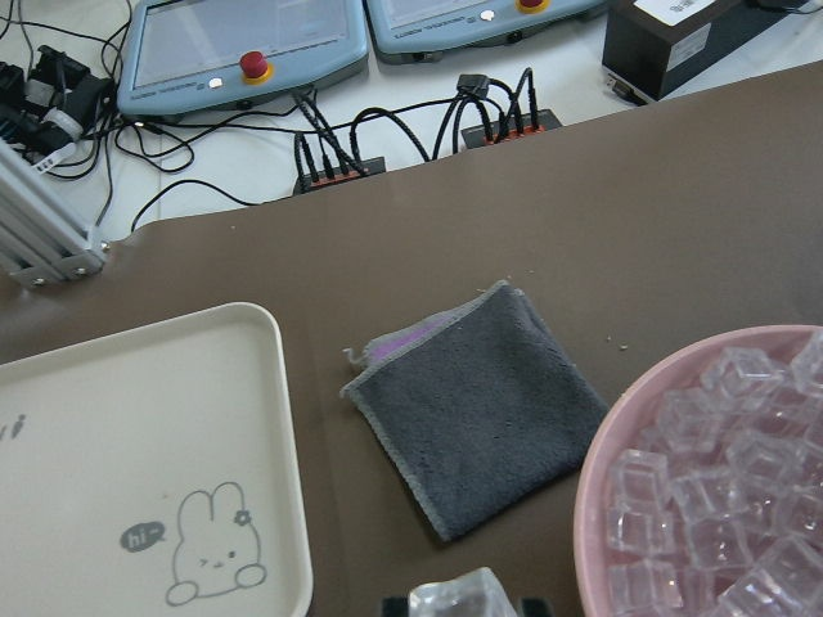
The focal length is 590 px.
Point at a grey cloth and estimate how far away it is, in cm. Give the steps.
Pixel: (479, 405)
Endpoints: (422, 322), (534, 488)
Span in pixels = √((534 - 422)² + (488 - 322)²) = 200 px
Actual span ≈ 12.6 cm
Distance = focal length · actual span / span in pixels = 590 · 12.6 / 200 = 37.2 cm
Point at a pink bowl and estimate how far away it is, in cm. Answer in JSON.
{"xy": [781, 341], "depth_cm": 26.4}
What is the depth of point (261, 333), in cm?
41.4
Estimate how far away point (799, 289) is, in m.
0.375
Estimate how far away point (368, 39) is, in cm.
70.2
